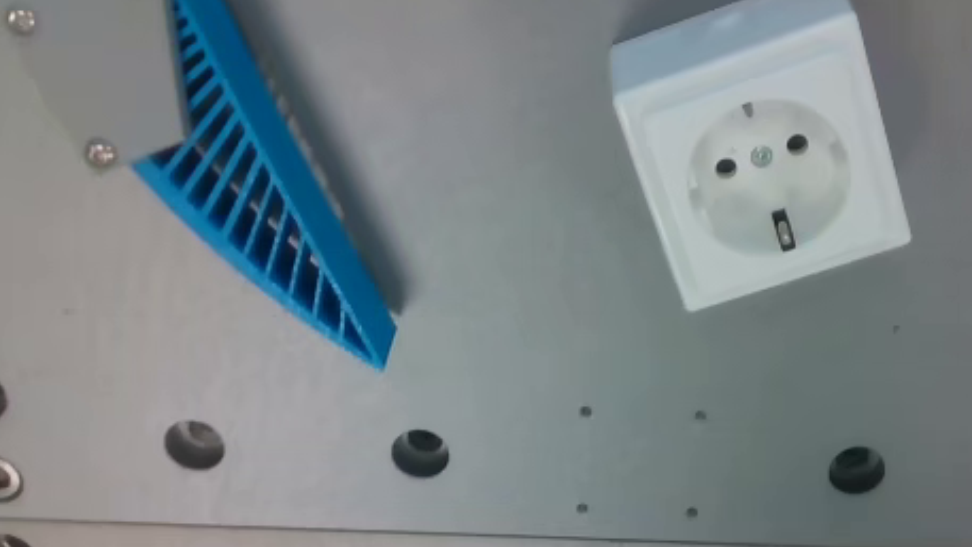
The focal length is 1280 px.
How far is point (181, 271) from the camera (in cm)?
38.0
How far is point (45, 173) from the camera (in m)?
0.365
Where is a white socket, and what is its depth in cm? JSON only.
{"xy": [747, 103], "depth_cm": 30.8}
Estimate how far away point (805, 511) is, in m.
0.423
